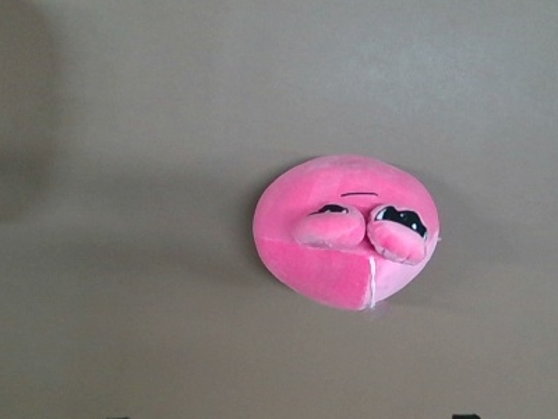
> What's the camera's distance to the toy at 348,249, in centimetres? Answer in JSON.
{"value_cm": 46.6}
> What depth does the camera see the spot at pixel 163,16 at, in centimetres? Answer in JSON.
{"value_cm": 60.2}
> Let me know the depth of the spot at pixel 17,407. In centimetres, please. Answer in JSON.
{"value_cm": 69.7}
> In this picture, how far from the camera is the spot at pixel 78,104, in centimetres? Answer in JSON.
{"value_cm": 62.6}
> is the spot at pixel 204,37 closer than 140 cm to the camera
Answer in JSON.
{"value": true}
> Please report the distance between the lens and the spot at pixel 541,57. In centimetres, please. Answer in JSON.
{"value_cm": 57.7}
